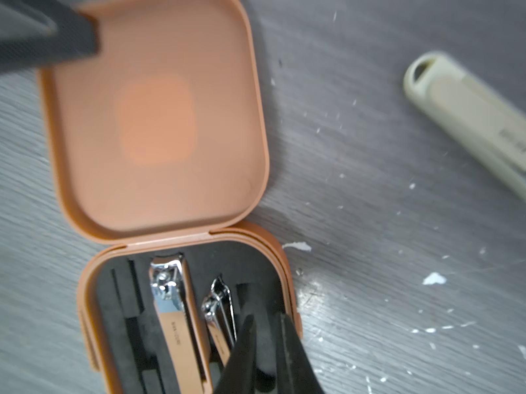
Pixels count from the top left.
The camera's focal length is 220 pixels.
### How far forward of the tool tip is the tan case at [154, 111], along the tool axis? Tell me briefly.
Estimated 5.5 centimeters.

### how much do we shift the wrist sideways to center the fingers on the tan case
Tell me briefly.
About 6.2 centimeters left.

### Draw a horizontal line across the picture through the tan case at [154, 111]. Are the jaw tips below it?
Yes.

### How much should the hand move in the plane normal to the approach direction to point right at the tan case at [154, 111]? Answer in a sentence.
Move 6.2 centimeters left and 7.4 centimeters up.

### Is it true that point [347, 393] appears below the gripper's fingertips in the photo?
Yes.

